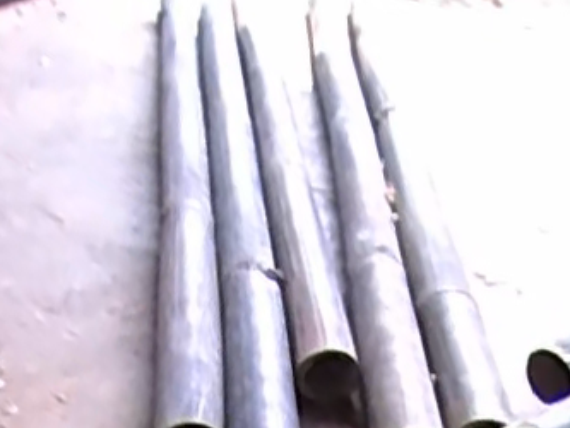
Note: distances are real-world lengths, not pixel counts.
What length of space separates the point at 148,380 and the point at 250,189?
0.37 metres

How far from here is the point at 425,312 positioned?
0.96 metres

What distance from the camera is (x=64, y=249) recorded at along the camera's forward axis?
48.22 inches

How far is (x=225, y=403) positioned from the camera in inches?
33.96

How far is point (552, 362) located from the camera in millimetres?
856

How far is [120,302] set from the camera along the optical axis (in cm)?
111.3

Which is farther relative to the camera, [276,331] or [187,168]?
[187,168]

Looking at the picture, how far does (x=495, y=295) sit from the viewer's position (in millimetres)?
1113

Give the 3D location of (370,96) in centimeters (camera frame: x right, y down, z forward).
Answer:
(12.7, -17.4, 155.1)

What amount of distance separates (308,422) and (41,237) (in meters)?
0.48

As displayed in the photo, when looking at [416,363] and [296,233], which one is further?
[296,233]

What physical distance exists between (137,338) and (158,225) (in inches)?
8.52

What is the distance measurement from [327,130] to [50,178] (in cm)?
38.4

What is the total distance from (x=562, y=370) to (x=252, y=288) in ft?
1.01

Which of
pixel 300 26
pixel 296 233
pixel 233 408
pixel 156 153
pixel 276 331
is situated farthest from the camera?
pixel 300 26

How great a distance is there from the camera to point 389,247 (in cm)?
108.8

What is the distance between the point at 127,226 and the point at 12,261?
140 mm

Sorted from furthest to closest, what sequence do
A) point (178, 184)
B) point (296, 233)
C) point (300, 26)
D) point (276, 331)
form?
point (300, 26) → point (178, 184) → point (296, 233) → point (276, 331)

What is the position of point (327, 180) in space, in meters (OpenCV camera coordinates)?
(0.055, -0.043, 1.335)

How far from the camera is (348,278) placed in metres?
1.09

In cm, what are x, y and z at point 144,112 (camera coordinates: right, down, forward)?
(-21.1, -15.3, 157.2)

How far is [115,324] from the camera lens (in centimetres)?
107.7
